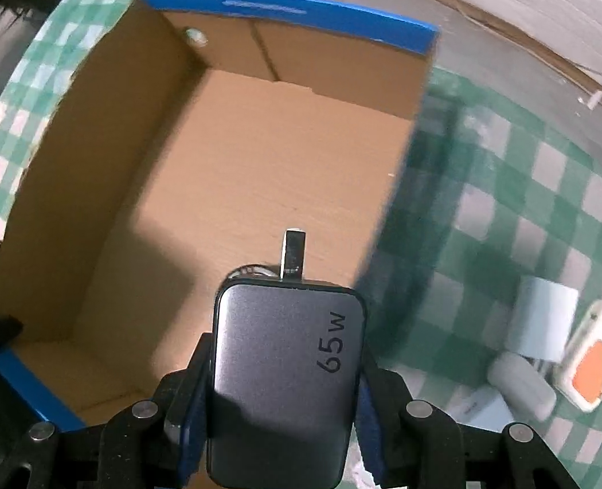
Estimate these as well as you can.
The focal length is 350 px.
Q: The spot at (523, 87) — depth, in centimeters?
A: 63.5
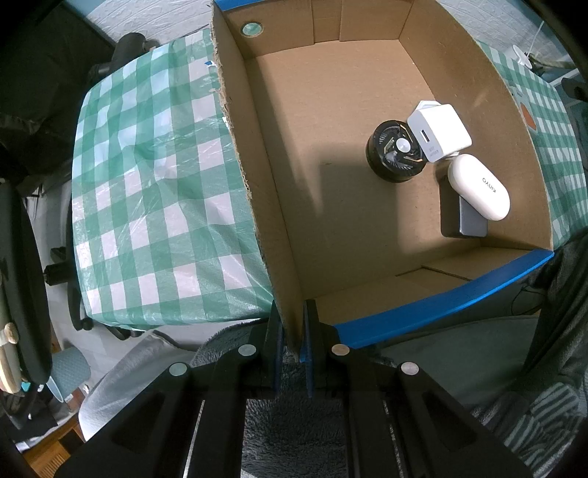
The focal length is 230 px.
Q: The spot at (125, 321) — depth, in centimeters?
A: 23.4
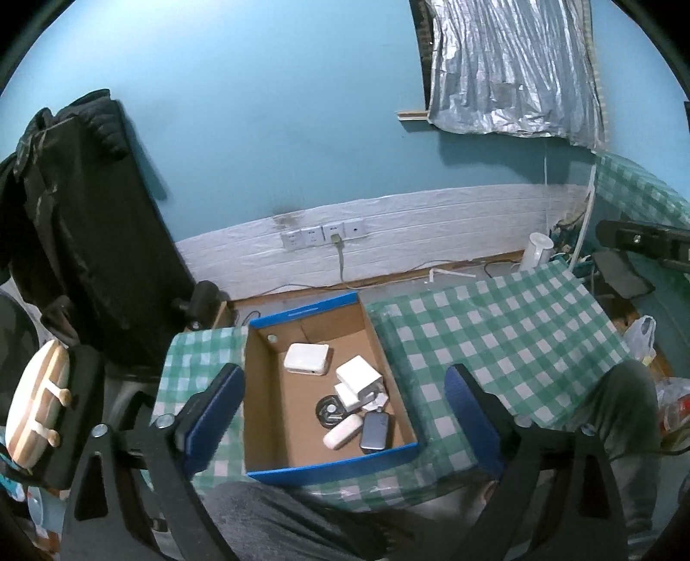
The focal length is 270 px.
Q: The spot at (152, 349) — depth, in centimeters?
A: 82.3
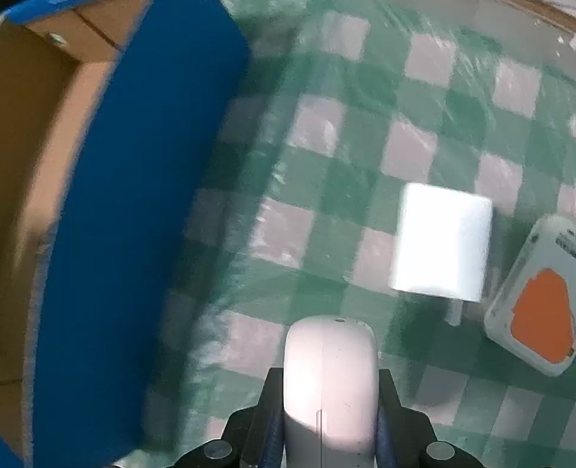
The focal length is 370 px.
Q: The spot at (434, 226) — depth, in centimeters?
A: 18.8
